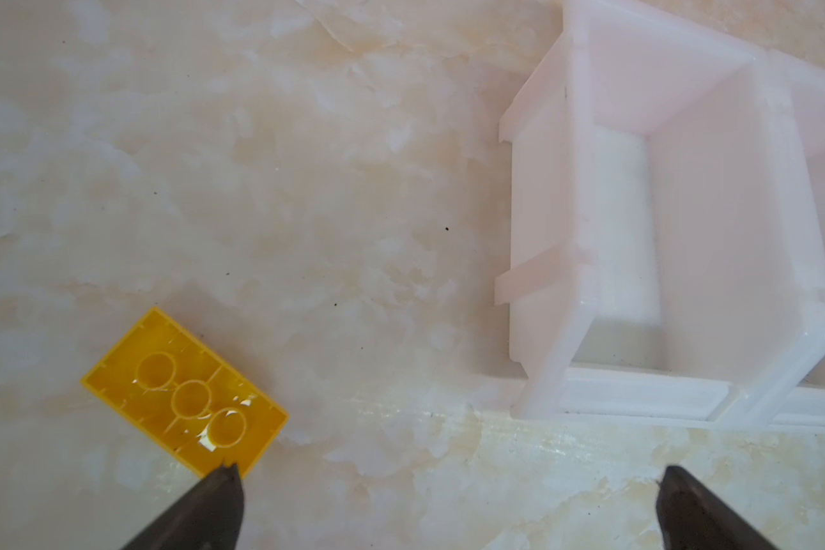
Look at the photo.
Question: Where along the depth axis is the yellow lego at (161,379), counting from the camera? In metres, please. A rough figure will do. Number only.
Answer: 0.16

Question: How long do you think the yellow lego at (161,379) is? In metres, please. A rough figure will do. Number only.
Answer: 0.06

